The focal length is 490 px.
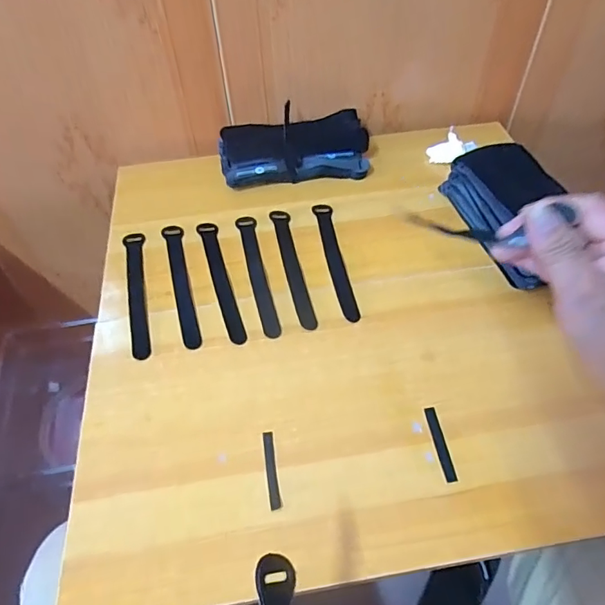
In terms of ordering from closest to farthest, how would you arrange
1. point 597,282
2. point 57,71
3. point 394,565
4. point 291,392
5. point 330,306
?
point 597,282
point 394,565
point 291,392
point 330,306
point 57,71

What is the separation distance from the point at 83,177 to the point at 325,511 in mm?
633

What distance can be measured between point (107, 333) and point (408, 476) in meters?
0.35

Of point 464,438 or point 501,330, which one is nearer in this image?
point 464,438

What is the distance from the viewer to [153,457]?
44.5 centimetres

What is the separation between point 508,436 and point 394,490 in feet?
0.40

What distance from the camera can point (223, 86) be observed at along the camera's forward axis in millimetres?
688

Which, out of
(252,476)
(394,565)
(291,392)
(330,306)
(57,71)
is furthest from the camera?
(57,71)

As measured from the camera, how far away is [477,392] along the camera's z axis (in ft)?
1.55

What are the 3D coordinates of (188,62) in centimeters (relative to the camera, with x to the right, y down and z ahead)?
(-15.6, -32.8, 66.1)

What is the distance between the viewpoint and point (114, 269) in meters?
0.60

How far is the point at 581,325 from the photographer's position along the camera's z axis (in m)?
0.30

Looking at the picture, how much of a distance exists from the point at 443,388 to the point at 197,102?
527 millimetres

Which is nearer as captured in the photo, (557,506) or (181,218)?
(557,506)

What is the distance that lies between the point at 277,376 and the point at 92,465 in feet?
0.62

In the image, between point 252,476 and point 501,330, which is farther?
point 501,330

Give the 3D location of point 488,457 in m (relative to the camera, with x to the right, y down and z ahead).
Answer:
(0.169, 0.141, 0.442)

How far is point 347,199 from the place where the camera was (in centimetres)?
68.4

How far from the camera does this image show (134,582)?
383mm

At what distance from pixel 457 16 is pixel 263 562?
0.70 meters

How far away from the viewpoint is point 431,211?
65.6cm

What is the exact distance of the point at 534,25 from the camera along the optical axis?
2.206ft

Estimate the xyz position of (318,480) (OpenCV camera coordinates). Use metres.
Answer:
(0.014, 0.157, 0.427)
